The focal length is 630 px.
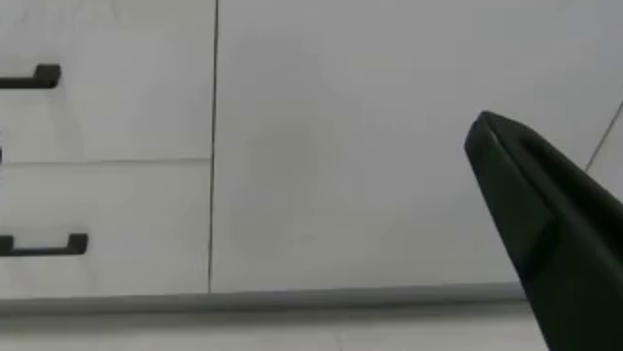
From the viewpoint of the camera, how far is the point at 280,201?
2.205 ft

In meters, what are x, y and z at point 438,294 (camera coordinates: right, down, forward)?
(0.167, 0.161, 0.906)

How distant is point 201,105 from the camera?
22.61 inches

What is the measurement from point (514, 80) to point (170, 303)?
0.497m

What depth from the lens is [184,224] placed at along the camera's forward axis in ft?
2.203

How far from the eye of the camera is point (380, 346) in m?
0.861

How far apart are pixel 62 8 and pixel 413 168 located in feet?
1.232

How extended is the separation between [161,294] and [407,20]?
1.370 ft

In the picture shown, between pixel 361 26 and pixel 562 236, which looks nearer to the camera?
pixel 562 236

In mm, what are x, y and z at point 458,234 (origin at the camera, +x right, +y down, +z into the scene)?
(159, 66, 752)

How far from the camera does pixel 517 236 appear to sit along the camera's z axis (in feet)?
0.400

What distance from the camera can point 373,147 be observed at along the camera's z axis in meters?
0.645

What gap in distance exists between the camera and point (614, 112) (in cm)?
67.1

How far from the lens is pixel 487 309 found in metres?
0.929

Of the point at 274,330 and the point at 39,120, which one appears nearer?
the point at 39,120

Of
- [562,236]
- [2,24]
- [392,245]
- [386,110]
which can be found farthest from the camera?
[392,245]

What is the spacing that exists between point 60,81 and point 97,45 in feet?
0.169

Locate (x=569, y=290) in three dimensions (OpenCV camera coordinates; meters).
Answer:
(0.039, 0.018, 0.108)

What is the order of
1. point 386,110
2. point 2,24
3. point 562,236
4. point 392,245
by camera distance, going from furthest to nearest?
point 392,245
point 386,110
point 2,24
point 562,236

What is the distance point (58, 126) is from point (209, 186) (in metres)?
0.163

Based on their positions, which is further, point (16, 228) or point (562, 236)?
point (16, 228)

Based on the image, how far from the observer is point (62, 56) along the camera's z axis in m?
0.517

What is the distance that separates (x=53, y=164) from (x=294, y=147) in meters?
0.237
